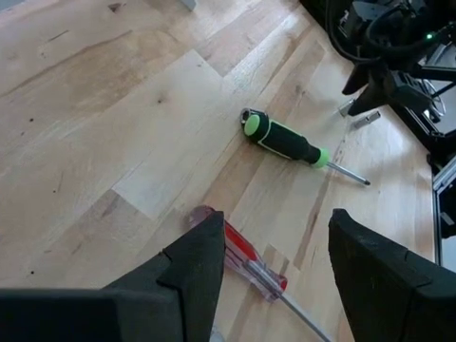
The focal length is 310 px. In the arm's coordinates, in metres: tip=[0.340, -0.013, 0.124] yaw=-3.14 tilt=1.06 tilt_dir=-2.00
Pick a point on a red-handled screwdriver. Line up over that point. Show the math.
Red-handled screwdriver: pixel (243, 260)
Going straight down, the gripper lands at: (145, 291)
Offset right in the image: about 0.066 m
Offset up in the image: about 0.028 m
Image right, in the arm's axes = (cos(yaw), sin(yaw)) = (cos(-3.14), sin(-3.14)) = (-1.000, -0.002)
Image up, in the arm's axes = (-sin(yaw), cos(yaw)) = (0.002, -1.000)
Move = offset right * image right + offset up * image up = 0.066 * (-1.000, -0.002) + 0.028 * (0.002, -1.000) = (-0.066, -0.028) m
Target = tip + move = (0.340, -0.013) + (-0.066, -0.028) = (0.274, -0.041) m
Length of the move = sqrt((-0.066)^2 + (-0.028)^2) = 0.072 m
Already lined up (within 0.02 m)? 0.072 >= 0.02, so no
